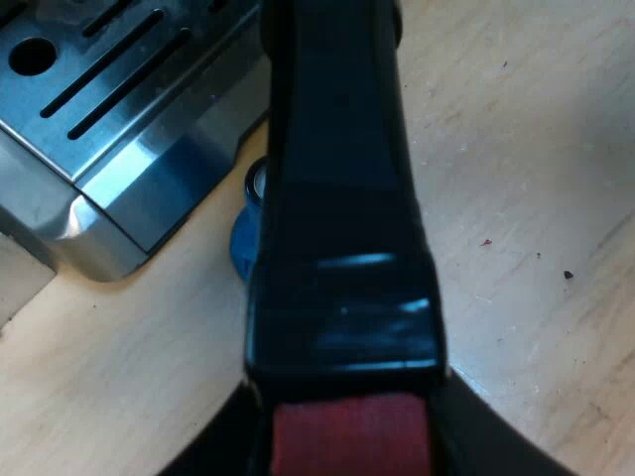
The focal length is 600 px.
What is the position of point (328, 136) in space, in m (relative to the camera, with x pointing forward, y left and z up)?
(0.088, -0.001, 0.017)

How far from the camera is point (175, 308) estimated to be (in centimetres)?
27.0

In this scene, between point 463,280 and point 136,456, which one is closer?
point 136,456

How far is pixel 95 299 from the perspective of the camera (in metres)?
0.27

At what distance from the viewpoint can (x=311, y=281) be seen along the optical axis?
7.6 cm

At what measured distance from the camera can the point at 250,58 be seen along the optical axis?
25.4cm

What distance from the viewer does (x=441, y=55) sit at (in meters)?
0.32

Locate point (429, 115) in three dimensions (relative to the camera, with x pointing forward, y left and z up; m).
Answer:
(0.306, -0.053, 0.070)

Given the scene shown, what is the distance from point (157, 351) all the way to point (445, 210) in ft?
0.48

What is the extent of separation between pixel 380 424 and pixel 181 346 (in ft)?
0.67

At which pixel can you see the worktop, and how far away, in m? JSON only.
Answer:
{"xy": [516, 198], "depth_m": 0.290}

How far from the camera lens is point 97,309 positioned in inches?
10.60

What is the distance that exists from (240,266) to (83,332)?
0.246 feet

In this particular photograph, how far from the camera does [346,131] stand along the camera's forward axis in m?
0.09

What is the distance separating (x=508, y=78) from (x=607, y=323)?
133mm

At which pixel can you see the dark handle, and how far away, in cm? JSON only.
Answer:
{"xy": [342, 198], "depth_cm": 8.2}

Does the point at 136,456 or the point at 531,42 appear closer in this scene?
the point at 136,456

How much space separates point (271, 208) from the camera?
83 mm

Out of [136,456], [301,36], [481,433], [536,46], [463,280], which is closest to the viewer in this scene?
[481,433]
